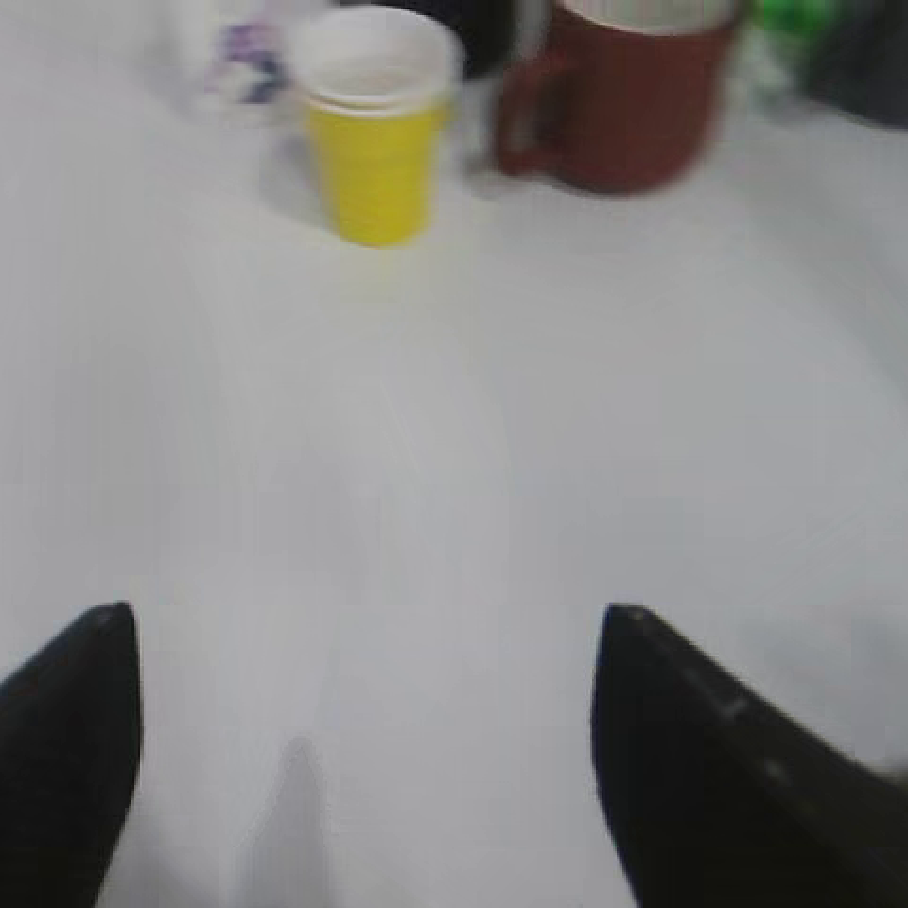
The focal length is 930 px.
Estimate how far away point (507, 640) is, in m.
0.30
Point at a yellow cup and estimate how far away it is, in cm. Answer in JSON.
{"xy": [379, 120], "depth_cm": 37.4}
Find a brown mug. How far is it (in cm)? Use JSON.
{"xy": [625, 93], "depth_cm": 41.0}
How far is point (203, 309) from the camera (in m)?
0.41
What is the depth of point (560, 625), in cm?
30.7
